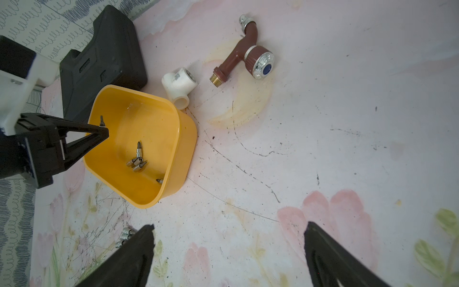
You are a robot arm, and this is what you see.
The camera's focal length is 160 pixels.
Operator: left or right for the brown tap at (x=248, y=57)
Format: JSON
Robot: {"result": "right"}
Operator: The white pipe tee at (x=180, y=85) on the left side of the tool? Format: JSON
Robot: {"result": true}
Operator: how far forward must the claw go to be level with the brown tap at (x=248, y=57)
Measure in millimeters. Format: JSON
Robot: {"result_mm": 195}
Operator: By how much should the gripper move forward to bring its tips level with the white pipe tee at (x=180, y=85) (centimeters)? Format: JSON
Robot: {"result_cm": 22.9}
